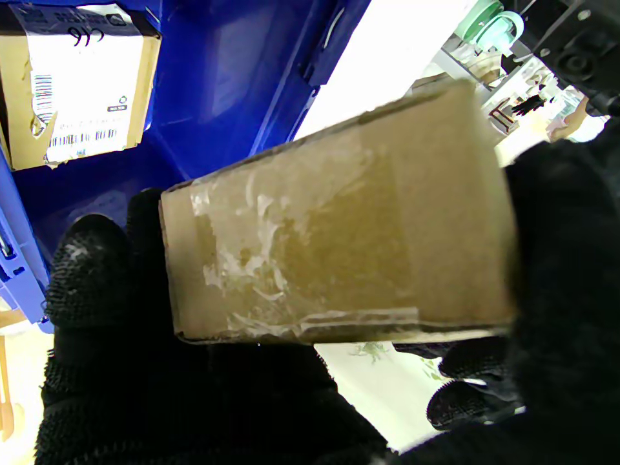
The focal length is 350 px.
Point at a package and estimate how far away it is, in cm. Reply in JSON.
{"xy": [339, 241], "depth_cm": 7.2}
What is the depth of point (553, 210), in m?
0.061
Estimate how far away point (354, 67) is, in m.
0.572
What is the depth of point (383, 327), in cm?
7.0
